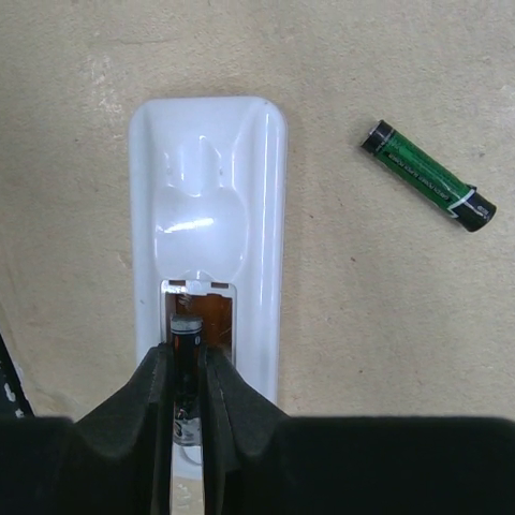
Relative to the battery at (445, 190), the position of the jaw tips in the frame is lower.
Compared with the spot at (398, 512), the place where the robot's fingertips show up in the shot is higher.
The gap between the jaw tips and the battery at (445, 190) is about 9.0 cm.
